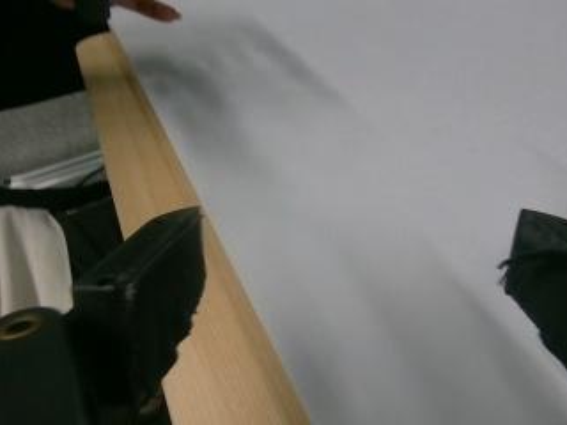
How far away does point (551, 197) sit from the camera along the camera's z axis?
0.736ft

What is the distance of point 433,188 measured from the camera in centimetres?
24.2

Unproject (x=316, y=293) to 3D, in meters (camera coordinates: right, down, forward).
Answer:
(0.018, 0.043, 0.205)

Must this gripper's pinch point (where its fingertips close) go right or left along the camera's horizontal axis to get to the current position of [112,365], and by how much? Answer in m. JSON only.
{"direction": "left", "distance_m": 0.047}

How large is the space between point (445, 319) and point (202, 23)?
0.41m

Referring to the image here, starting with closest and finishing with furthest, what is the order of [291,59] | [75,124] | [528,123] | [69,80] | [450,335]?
[450,335] → [528,123] → [291,59] → [69,80] → [75,124]

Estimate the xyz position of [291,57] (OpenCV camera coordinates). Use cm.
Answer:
(0.9, -14.9, 37.1)

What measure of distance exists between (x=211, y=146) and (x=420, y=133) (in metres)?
0.16

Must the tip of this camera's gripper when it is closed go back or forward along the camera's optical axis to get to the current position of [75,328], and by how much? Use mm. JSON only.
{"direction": "back", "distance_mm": 45}

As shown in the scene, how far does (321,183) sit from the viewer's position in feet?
0.85

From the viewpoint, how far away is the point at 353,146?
27.8cm

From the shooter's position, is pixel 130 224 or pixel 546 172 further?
pixel 130 224

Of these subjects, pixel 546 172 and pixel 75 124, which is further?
pixel 75 124

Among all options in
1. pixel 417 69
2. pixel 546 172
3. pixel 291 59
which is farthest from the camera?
pixel 291 59

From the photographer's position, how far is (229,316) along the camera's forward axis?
22.4cm

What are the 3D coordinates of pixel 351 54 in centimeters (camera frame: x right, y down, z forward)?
(6.6, -15.2, 36.4)

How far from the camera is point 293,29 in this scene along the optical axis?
1.351 feet

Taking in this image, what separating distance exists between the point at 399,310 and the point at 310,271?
52mm

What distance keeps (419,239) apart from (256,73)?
0.23 meters

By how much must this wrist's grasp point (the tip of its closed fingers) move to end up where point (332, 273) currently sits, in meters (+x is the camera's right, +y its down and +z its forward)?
(0.009, 0.027, 0.101)

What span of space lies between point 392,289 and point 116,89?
1.145 ft

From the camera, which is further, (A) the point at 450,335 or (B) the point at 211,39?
(B) the point at 211,39

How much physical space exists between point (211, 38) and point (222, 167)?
207 mm

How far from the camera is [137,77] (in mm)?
378

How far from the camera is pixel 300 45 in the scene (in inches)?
15.24

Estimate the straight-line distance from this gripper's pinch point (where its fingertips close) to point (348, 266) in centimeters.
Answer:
10.6

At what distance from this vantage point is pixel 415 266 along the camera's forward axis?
0.21m
